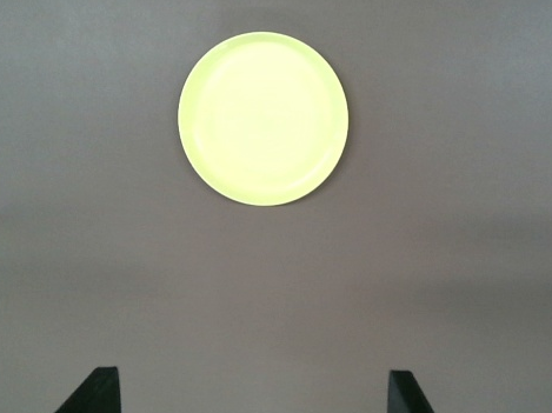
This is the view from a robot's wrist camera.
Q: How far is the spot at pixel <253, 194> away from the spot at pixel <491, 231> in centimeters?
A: approx. 27.4 centimetres
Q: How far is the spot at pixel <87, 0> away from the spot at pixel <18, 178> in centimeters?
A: approx. 22.3 centimetres
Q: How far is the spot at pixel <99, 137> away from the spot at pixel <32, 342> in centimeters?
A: approx. 28.8 centimetres
